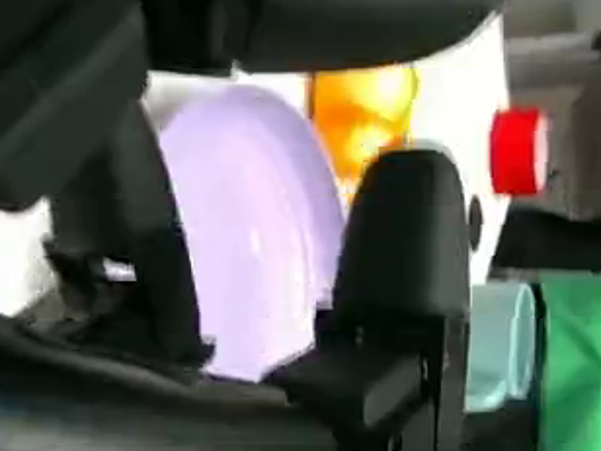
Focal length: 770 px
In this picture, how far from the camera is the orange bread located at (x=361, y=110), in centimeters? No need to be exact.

40 cm

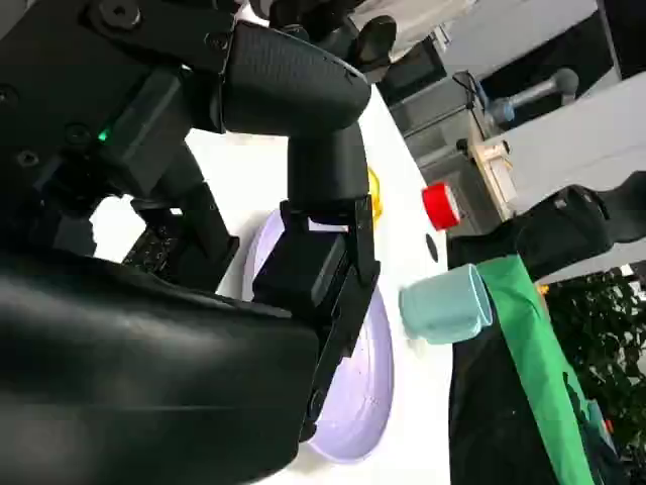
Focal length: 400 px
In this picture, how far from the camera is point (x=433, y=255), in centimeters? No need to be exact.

73 cm

